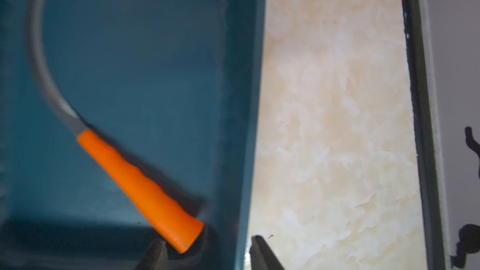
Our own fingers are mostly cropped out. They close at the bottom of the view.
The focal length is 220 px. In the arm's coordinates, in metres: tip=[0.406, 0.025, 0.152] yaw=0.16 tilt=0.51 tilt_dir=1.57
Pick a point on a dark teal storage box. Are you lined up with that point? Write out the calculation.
Dark teal storage box: pixel (140, 38)
Spot straight below the gripper: (198, 185)
Offset right in the image ≈ -0.060 m
Offset up in the image ≈ 0.137 m
Image right, in the arm's axes = (cos(yaw), sin(yaw)) = (cos(0.16), sin(0.16)) = (0.987, 0.159)
Image up, in the arm's axes = (-sin(yaw), cos(yaw)) = (-0.159, 0.987)
Move = offset right · image right + offset up · image up = -0.060 · (0.987, 0.159) + 0.137 · (-0.159, 0.987) = (-0.081, 0.126) m
Goal = tip + move = (0.406, 0.025) + (-0.081, 0.126) = (0.325, 0.151) m
Length of the move = √((-0.081)² + 0.126²) = 0.150 m
Lined up (within 0.02 m)? 0.150 ≥ 0.02, so no
